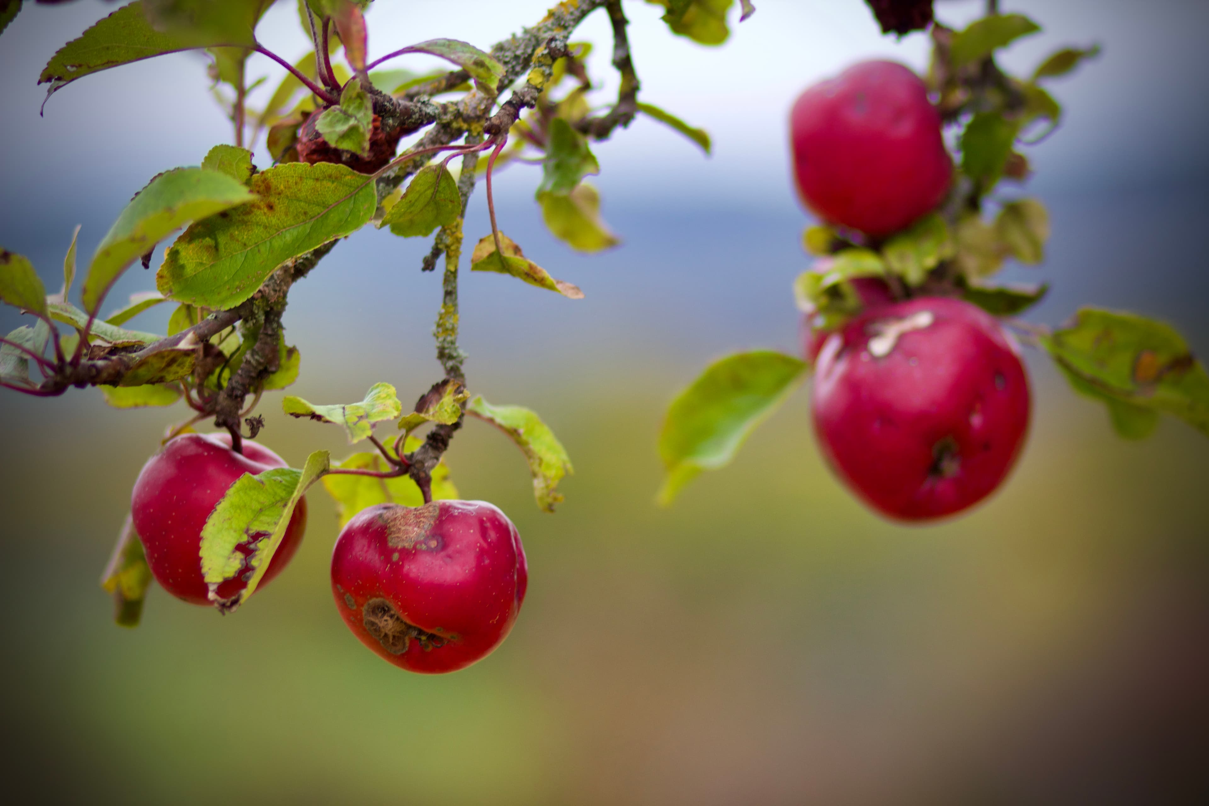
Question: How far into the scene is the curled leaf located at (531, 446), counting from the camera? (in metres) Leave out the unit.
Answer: 0.287

